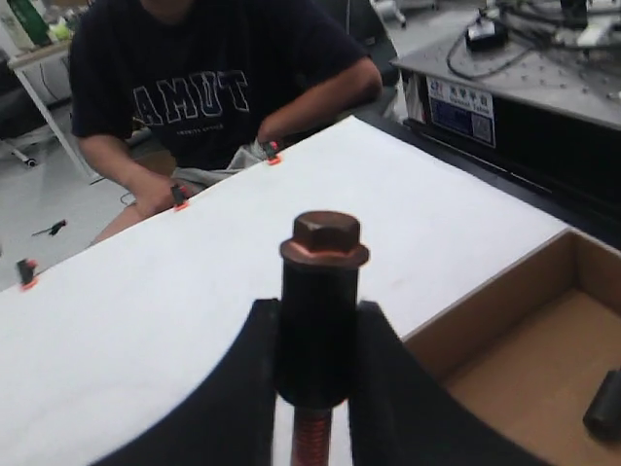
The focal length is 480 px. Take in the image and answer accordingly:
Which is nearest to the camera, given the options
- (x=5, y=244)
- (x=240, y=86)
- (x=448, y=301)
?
(x=448, y=301)

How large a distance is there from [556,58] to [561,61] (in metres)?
0.011

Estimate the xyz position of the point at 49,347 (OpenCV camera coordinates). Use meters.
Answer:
(-0.248, 0.109, 0.465)

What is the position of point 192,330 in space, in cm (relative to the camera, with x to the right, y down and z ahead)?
(-10.2, 8.4, 42.0)

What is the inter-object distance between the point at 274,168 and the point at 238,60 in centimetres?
34.4

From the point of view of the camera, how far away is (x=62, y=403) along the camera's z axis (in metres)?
0.402

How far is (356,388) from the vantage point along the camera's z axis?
0.346ft

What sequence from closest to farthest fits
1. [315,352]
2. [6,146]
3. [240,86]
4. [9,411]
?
[315,352] < [9,411] < [240,86] < [6,146]

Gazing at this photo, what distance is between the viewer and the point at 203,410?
0.242 feet

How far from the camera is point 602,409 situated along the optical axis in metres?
0.254

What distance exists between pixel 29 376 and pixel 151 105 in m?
0.607

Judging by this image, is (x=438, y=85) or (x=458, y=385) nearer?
(x=458, y=385)

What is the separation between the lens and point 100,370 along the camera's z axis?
417mm

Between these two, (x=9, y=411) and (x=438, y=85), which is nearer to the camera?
(x=9, y=411)

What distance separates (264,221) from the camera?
20.52 inches

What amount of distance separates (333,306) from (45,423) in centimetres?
38.0

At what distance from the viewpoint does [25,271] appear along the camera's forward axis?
1.941ft

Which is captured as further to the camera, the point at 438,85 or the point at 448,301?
the point at 438,85

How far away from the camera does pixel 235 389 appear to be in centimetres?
8.0

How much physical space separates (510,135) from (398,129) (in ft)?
0.499

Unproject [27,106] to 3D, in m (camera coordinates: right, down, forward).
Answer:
(-1.771, -0.794, 3.007)

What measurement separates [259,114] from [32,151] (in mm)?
3003

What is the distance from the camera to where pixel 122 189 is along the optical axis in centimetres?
234.4
